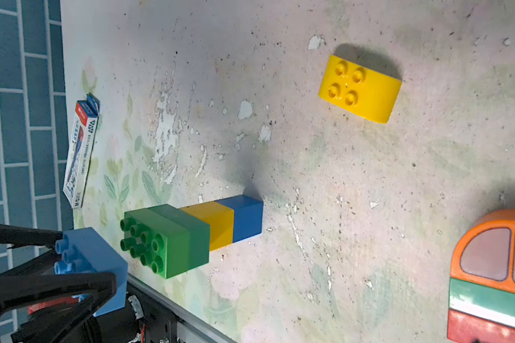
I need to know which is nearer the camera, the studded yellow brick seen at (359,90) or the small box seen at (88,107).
The studded yellow brick.
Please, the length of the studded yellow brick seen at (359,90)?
Approx. 2.2 inches.
